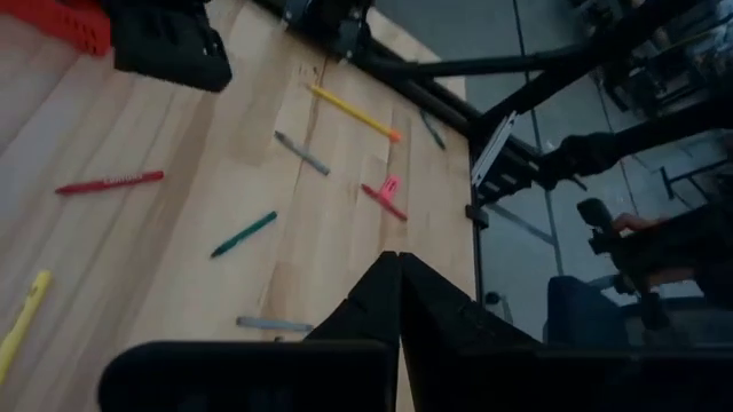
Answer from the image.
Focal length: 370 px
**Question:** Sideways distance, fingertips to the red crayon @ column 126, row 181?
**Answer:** It's 0.246 metres to the left.

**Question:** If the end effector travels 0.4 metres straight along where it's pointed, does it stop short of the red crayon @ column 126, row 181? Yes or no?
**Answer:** No.

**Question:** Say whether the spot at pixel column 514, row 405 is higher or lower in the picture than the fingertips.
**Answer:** The spot at pixel column 514, row 405 is lower in the picture.

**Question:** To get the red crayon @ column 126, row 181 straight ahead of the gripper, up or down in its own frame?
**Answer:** It's down.

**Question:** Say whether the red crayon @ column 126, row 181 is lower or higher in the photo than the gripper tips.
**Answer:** The red crayon @ column 126, row 181 is higher in the photo.

